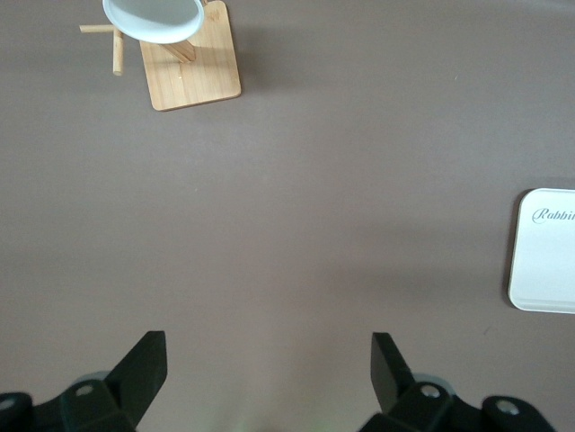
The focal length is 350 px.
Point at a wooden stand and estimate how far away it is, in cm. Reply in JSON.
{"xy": [178, 85], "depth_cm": 61.1}
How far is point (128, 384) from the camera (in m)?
0.117
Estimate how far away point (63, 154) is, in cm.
63.9
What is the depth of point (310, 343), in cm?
66.1
